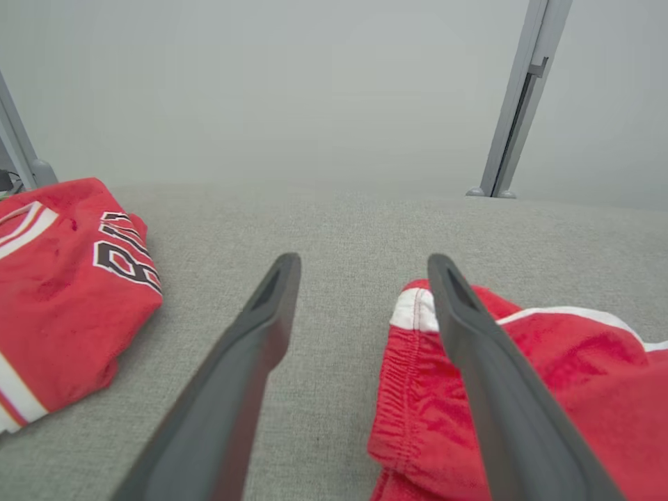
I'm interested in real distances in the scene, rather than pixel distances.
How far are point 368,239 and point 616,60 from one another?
0.599 metres

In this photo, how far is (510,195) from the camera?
698 mm

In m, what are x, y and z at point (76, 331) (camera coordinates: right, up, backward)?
(-0.141, -0.045, -0.200)

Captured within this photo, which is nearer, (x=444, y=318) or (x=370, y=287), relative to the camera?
(x=444, y=318)

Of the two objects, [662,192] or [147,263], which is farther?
[662,192]

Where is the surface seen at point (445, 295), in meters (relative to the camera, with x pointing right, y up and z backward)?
(0.029, -0.012, -0.086)

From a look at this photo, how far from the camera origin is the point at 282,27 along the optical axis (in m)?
0.578

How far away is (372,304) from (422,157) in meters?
0.508

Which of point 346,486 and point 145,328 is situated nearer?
point 346,486

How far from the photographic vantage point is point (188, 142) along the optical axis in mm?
728

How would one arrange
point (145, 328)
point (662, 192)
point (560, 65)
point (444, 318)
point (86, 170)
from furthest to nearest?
point (86, 170) > point (662, 192) > point (560, 65) > point (145, 328) > point (444, 318)

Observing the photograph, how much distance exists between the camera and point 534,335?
0.161 m

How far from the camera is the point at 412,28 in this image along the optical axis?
54.7cm

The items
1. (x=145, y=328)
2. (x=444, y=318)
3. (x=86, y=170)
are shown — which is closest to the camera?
(x=444, y=318)

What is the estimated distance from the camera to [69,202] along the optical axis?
1.012 feet

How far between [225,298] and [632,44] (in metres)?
0.750

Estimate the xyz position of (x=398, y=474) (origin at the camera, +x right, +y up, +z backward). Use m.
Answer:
(0.026, -0.090, -0.134)

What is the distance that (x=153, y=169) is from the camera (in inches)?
30.72

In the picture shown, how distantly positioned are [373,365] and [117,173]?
2.670 feet

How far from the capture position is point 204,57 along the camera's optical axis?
0.624 metres

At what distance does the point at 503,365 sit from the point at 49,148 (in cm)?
100.4

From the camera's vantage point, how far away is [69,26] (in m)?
0.623

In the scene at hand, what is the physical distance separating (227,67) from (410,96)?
0.339m
